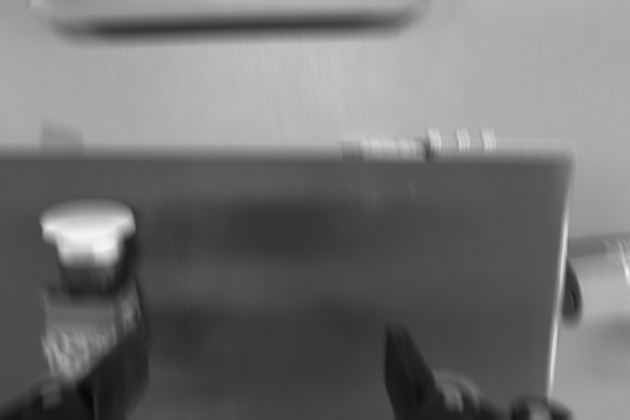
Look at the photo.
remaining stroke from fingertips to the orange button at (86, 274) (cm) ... 2.6
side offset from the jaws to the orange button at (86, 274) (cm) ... left 8.6
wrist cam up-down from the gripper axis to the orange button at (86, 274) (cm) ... up 1.9
